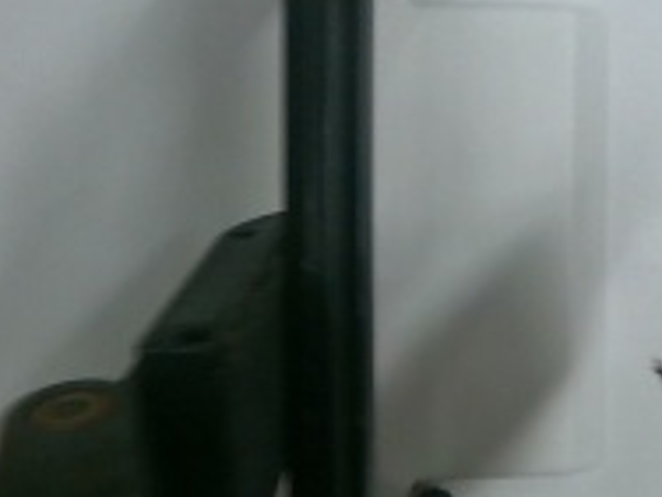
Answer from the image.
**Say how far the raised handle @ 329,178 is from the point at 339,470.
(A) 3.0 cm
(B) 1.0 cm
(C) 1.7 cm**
A

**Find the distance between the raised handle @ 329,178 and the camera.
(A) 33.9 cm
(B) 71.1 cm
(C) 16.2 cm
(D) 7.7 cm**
D

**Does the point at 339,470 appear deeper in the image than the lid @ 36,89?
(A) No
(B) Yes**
A

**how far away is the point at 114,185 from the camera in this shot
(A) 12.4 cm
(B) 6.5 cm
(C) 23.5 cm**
A

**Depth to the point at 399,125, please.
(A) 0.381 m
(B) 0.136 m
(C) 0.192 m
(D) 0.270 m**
B

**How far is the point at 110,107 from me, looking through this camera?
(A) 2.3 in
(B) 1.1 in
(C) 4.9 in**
C

